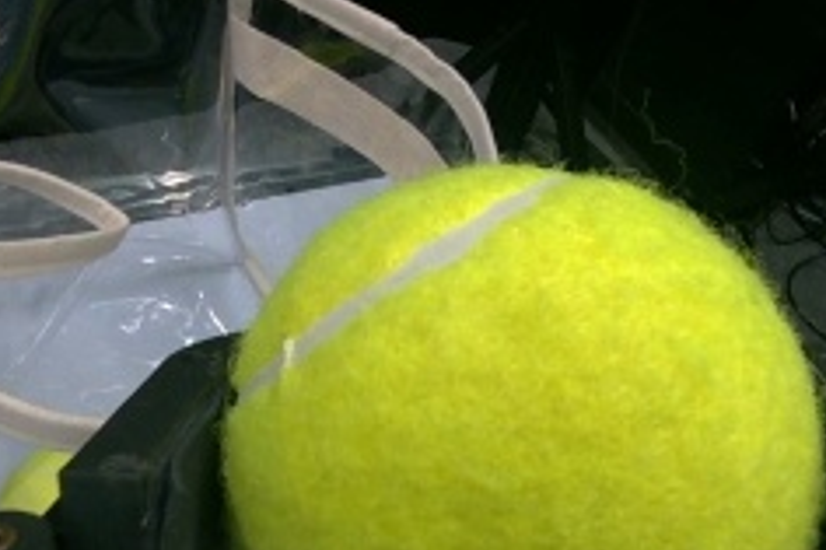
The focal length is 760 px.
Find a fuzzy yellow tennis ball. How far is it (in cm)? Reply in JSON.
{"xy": [523, 460], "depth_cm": 6.6}
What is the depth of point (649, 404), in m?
0.067
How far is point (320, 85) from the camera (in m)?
0.319
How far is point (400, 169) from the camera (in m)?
0.325
